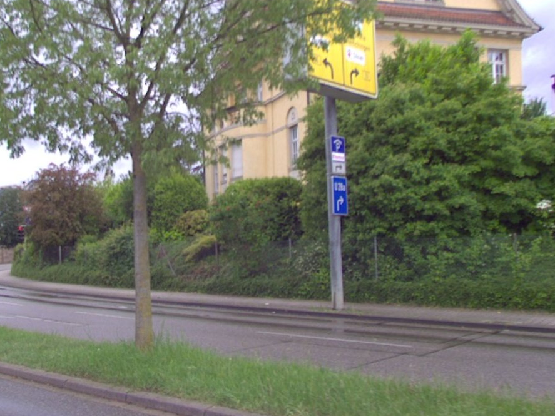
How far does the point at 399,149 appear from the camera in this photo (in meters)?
17.2

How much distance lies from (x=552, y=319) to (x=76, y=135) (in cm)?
1001

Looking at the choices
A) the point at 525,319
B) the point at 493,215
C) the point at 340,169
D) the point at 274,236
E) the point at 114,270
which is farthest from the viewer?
the point at 114,270

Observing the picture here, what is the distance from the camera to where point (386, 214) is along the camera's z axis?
16.8 m

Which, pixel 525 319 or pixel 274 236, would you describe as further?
pixel 274 236

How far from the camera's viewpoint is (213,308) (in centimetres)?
1709

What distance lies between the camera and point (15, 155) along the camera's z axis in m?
7.27

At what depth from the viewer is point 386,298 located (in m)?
16.5

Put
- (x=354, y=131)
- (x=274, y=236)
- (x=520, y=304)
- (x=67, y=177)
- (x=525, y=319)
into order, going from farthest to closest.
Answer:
(x=67, y=177) → (x=274, y=236) → (x=354, y=131) → (x=520, y=304) → (x=525, y=319)

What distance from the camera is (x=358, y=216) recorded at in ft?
57.9

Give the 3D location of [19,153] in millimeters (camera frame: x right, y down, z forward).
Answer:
(-3147, -660, 7284)

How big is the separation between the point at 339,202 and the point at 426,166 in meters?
2.84

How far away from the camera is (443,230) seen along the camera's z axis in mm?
16561

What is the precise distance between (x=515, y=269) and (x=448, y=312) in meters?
2.08

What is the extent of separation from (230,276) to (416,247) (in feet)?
20.7

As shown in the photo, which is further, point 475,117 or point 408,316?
point 475,117

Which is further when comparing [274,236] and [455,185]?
[274,236]

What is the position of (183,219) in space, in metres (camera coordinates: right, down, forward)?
(-4.06, 0.46, 26.44)

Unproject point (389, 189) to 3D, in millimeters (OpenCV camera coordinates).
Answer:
(2749, -418, 16588)

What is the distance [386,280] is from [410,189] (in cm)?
233

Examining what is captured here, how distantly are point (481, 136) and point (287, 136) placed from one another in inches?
504

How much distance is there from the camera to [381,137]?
57.0ft

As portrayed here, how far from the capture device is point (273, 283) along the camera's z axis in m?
18.7
